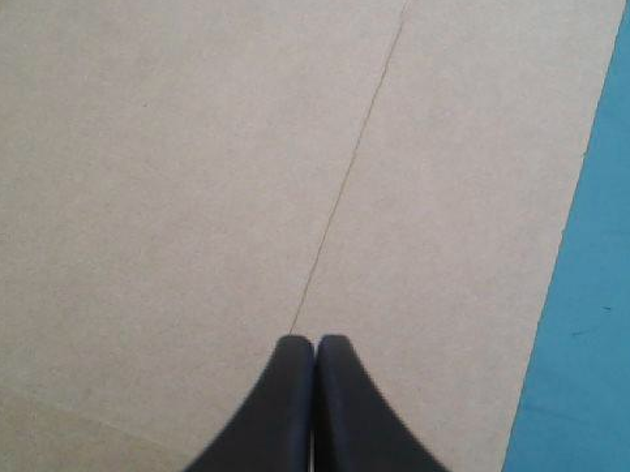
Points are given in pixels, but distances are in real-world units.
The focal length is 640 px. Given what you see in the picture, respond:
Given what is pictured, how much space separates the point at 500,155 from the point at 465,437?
124 mm

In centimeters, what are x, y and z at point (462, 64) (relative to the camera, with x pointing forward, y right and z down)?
(30.6, 7.0, -8.2)

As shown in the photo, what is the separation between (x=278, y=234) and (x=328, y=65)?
85 millimetres

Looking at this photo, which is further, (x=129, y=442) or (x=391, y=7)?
(x=391, y=7)

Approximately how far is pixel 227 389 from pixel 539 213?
6.17 inches

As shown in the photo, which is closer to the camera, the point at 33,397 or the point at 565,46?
the point at 33,397

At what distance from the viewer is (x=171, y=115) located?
0.975ft

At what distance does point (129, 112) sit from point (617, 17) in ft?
0.778

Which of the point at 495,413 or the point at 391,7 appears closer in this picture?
the point at 495,413

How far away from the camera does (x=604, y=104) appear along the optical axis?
0.302 m

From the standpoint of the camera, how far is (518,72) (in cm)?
30.5

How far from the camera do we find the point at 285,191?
29.1 cm

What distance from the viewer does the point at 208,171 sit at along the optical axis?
0.958 ft

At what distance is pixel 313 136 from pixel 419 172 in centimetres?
5.1

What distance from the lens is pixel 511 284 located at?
0.283m

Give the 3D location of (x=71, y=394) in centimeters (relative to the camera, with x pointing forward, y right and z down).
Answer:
(27.0, -10.1, 6.5)

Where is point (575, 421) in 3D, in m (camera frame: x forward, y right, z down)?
(0.272, 0.107, 0.076)

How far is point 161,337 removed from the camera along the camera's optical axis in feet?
0.904

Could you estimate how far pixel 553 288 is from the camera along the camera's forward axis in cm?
28.3

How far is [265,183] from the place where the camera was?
29.2 cm
